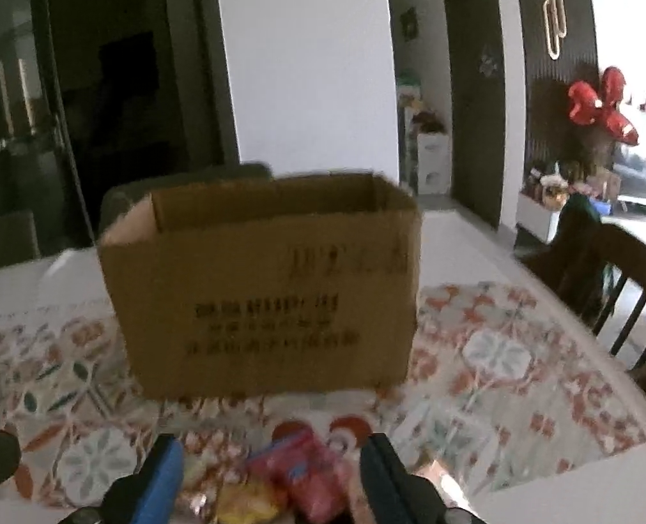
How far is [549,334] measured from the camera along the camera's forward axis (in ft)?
1.25

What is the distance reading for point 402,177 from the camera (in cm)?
371.7

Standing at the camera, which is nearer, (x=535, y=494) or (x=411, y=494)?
(x=411, y=494)

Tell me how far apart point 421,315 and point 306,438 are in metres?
0.21

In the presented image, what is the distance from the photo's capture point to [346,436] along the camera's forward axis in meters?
0.27

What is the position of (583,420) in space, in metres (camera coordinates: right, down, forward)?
(0.229, 0.120, 0.265)

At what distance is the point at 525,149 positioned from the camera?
2275 millimetres

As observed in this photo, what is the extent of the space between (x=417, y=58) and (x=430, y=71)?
334mm

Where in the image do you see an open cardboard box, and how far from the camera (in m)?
(266, 284), 0.267 m

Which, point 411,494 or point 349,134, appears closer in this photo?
point 411,494

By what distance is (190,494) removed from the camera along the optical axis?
214mm

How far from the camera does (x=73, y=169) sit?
141.9 centimetres

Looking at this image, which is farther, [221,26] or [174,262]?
[221,26]

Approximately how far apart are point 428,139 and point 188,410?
11.646ft

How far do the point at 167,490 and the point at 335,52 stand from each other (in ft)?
4.81

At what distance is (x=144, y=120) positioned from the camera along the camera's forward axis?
1.47 meters

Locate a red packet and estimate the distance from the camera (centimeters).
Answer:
[310, 477], 21.3 centimeters

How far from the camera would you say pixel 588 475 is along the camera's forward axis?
0.21m

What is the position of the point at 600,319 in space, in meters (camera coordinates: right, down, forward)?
(0.462, 0.068, 0.530)
